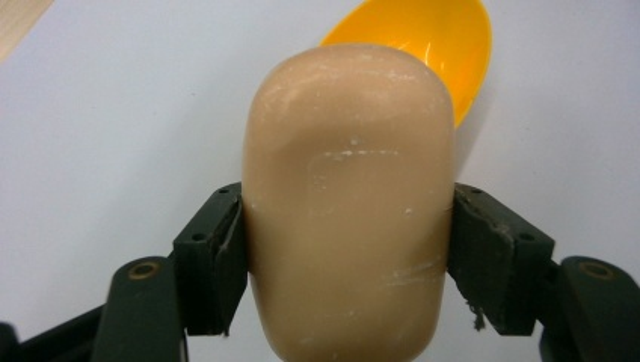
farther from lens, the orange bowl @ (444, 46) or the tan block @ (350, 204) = orange bowl
